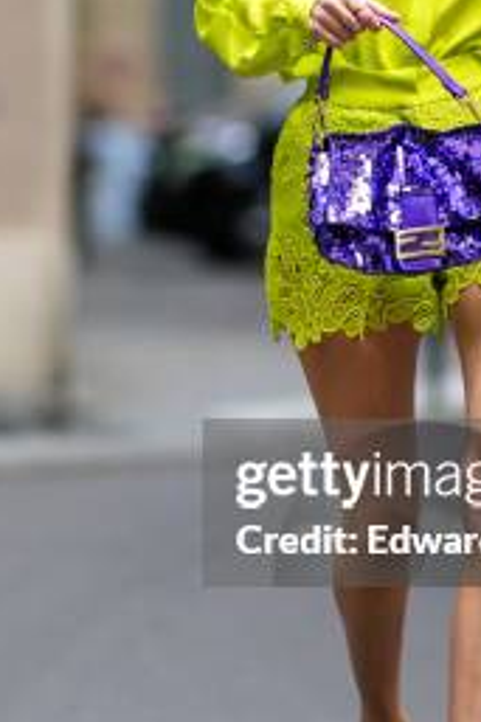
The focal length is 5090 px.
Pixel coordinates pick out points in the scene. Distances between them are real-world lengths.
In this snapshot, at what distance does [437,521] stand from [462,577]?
0.68 meters

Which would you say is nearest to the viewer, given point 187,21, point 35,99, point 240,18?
point 240,18

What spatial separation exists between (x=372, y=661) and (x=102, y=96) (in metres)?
60.0

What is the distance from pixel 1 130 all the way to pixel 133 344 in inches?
288

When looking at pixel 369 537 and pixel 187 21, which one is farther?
pixel 187 21

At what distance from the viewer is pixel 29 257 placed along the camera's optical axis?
70.3 ft

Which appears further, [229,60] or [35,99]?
[35,99]

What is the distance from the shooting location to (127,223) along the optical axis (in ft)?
169

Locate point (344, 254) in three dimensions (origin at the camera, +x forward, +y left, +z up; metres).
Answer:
(7.35, -0.15, 0.15)

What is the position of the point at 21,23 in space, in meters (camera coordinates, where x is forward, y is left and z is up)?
(21.32, 0.92, 1.41)

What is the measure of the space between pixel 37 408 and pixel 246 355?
5787 mm

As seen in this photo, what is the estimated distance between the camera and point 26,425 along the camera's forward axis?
21564mm

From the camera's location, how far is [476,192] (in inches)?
287

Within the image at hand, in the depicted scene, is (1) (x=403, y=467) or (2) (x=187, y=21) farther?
(2) (x=187, y=21)

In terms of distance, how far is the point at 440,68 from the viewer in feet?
23.7

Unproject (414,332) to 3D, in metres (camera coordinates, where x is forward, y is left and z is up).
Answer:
(7.48, -0.26, 0.04)

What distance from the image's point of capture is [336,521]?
7.79 metres

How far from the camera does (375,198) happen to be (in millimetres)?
7299

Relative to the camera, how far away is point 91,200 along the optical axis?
4521cm

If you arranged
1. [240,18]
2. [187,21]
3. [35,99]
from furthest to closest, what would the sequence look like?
1. [187,21]
2. [35,99]
3. [240,18]

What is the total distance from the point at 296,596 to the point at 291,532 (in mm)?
5891

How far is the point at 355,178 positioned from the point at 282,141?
0.26 m

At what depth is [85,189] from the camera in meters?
42.3
